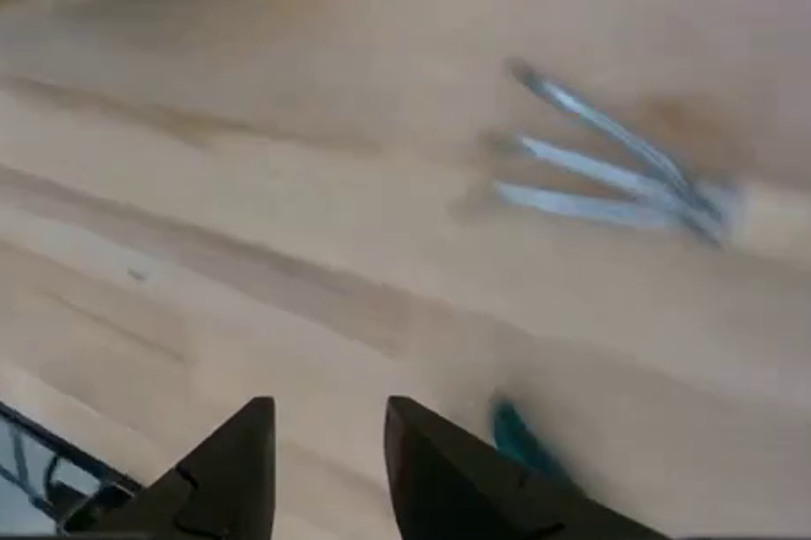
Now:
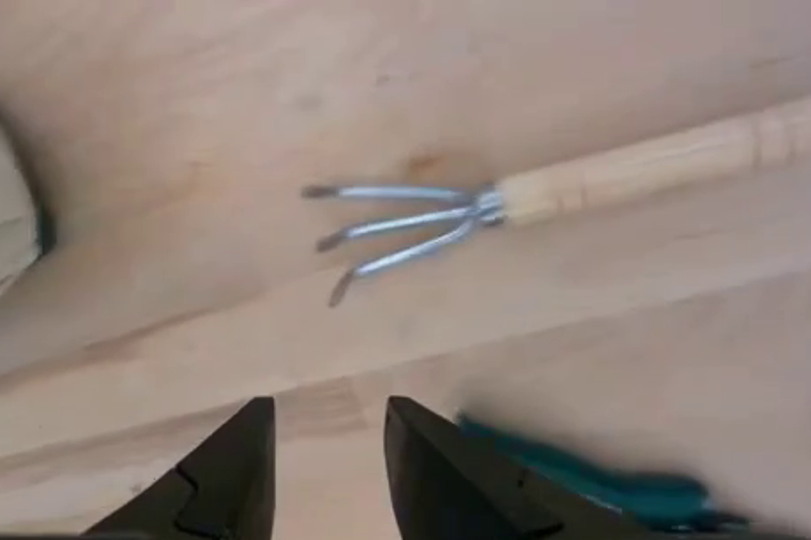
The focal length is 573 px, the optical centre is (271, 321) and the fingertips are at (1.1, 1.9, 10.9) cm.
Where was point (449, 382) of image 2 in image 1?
[504, 355]
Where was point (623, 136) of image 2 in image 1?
out of view
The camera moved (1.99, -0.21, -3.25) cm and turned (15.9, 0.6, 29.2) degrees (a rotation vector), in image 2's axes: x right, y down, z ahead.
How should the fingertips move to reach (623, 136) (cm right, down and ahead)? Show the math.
Match in image 1: out of view, so can't triangulate
Depth by eye ≈ 17.9 cm
Right of the camera ≈ 11.1 cm
Down from the camera ≈ -5.9 cm
Offset = (right, down, depth) − fingertips = (11.1, -5.9, 17.9) − (1.1, 1.9, 10.9) = (10.0, -7.8, 7.0) cm
Between the fingers? no
